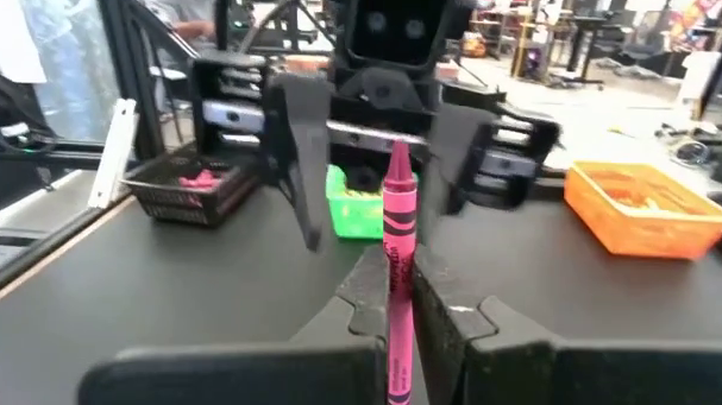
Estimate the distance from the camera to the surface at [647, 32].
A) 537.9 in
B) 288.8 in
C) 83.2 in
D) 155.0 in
D
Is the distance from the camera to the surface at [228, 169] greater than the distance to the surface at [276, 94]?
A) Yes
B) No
A
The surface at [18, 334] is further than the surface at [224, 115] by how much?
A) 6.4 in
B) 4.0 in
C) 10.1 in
B
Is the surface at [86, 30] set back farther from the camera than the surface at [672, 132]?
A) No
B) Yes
A
